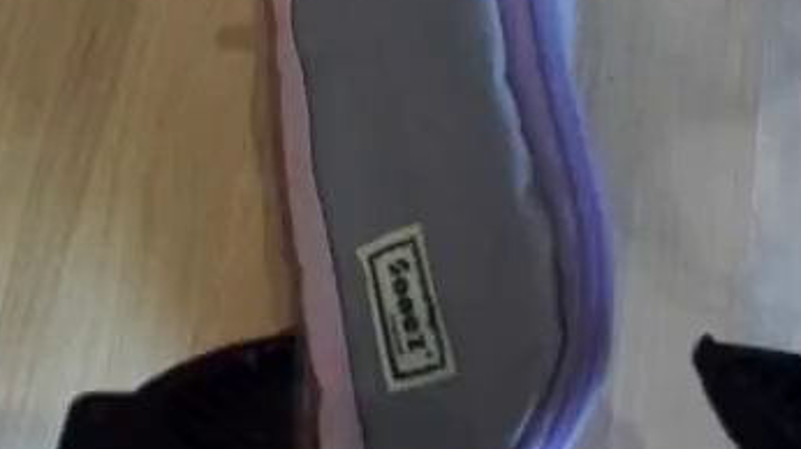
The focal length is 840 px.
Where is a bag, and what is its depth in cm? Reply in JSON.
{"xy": [443, 183], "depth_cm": 20.4}
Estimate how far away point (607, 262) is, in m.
0.185
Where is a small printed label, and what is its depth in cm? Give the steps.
Location: (417, 355)
Edges: (386, 237), (423, 385)
Span in the image = sqrt((423 - 386)**2 + (385 - 237)**2) = 153 px
Actual span ~ 3.9 cm
Depth = focal length * actual span / span in the image = 840 * 3.9 / 153 = 21.4 cm
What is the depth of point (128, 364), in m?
0.261
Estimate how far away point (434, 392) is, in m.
0.208
